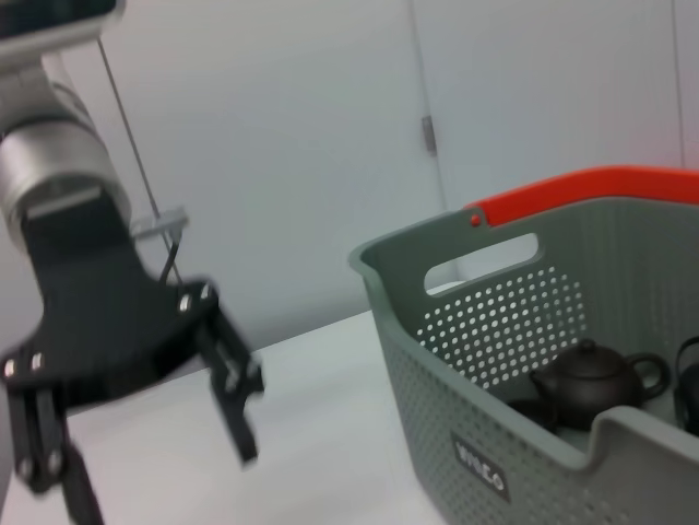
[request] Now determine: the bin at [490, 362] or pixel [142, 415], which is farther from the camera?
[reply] Pixel [142, 415].
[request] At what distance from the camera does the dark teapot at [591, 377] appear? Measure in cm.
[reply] 52.7 centimeters.
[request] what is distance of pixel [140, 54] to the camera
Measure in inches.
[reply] 29.0 inches.
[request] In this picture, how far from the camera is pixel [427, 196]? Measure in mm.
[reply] 881 millimeters.
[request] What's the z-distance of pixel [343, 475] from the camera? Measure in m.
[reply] 0.541 meters.
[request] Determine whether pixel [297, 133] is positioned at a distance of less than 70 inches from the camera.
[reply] Yes.
